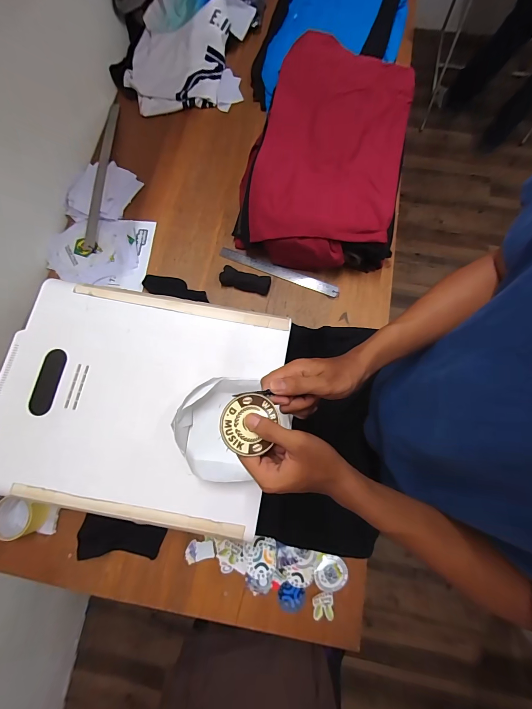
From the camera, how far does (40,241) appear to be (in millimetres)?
841

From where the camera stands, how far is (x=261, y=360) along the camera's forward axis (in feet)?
1.872

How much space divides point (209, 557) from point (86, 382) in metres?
0.436

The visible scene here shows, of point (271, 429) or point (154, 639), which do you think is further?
point (154, 639)

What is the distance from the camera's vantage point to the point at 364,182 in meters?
0.716

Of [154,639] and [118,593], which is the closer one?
[118,593]

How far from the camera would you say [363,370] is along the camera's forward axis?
1.203 ft

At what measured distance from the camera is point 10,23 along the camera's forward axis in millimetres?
805

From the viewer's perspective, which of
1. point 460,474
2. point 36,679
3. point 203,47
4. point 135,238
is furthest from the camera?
point 36,679

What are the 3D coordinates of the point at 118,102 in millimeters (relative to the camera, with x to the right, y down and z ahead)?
(-436, -754, 916)

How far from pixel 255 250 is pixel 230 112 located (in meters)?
0.494

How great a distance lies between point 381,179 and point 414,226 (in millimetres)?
1093

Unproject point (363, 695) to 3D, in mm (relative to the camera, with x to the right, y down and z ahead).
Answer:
(377, 1305, 1140)

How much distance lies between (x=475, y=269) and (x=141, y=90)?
1073 mm

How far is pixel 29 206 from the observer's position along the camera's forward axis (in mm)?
802

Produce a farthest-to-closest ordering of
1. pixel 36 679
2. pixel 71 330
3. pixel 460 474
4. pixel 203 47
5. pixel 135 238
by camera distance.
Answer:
1. pixel 36 679
2. pixel 203 47
3. pixel 135 238
4. pixel 71 330
5. pixel 460 474

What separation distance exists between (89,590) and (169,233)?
84.3 cm

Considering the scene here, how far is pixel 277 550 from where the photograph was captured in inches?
24.82

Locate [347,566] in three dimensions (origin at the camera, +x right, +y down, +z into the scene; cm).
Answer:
(17.3, 44.4, 62.5)

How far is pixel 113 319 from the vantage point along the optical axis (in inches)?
23.36

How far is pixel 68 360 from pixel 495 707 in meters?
1.973

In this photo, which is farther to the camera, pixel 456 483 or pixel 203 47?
pixel 203 47

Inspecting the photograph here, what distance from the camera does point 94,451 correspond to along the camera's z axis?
1.788ft
